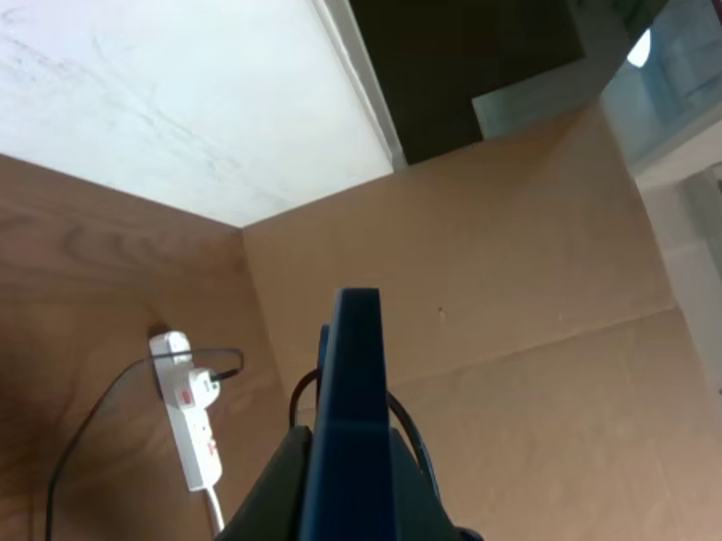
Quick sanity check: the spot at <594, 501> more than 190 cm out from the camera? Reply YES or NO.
NO
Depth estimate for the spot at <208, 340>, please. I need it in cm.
Approximately 84.7 cm
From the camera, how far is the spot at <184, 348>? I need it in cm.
Approximately 70.9 cm
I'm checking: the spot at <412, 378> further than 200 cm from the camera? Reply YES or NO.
NO
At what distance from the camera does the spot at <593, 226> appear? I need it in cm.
Approximately 94.9 cm
